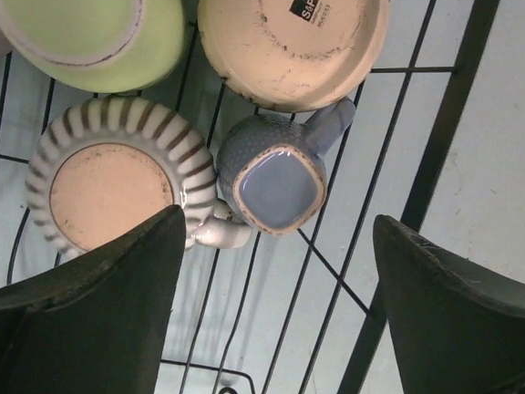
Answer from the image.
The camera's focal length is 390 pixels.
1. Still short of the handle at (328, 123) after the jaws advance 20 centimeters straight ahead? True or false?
False.
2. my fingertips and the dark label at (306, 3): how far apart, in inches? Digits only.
3.9
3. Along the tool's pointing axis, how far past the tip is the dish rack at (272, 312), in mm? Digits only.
44
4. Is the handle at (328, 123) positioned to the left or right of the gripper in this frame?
right
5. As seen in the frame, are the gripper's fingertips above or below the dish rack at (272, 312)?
Above.
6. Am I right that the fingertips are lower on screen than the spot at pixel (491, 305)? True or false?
False.
